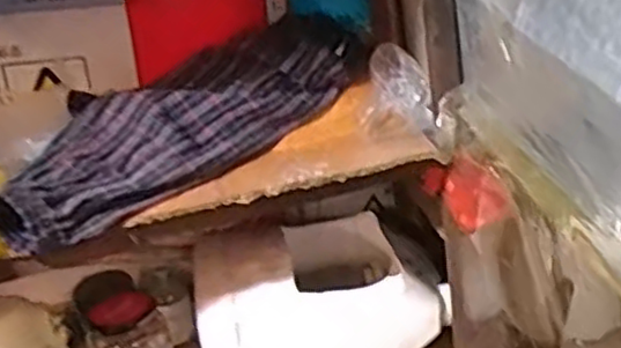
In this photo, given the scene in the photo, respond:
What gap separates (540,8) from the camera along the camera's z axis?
0.507 meters

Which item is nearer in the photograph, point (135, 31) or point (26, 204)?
point (26, 204)

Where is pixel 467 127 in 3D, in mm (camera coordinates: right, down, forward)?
(137, -40, 682)

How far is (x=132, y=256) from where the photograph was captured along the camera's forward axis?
992 millimetres

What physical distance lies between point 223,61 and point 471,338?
408 mm

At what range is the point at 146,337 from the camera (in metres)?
0.834

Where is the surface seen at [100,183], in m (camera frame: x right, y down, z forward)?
(-0.184, 0.008, 0.706)

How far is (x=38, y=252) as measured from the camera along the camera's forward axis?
675 millimetres

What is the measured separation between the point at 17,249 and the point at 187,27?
33.5 centimetres

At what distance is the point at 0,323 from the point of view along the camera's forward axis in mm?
811

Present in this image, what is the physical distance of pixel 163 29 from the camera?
0.903 m

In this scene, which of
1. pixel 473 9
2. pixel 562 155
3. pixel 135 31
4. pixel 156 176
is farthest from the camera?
pixel 135 31

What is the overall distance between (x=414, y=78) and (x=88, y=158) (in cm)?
34.7

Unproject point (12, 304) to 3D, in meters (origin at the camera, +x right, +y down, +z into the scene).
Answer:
(-0.309, 0.136, 0.839)

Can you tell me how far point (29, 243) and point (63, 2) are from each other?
30.0 cm

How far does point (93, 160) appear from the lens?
28.31 inches

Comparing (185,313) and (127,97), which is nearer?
(127,97)

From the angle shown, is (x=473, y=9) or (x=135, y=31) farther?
(x=135, y=31)

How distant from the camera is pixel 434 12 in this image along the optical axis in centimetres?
67.5

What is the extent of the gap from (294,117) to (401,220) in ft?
0.899

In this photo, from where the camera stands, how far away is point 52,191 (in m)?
0.681

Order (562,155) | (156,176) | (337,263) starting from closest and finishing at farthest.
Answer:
(562,155) → (156,176) → (337,263)

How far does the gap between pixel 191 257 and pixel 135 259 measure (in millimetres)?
78
